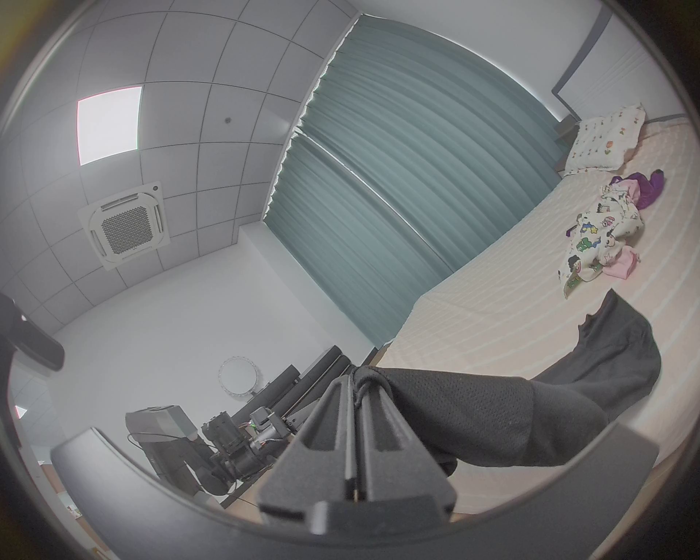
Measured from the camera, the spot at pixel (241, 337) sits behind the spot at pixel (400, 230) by 0.38 meters.
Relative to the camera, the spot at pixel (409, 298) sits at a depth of 2.16 meters.
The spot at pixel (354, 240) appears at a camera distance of 2.25 meters.
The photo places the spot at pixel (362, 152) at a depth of 1.73 meters.
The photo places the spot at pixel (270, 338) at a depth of 2.44 meters.
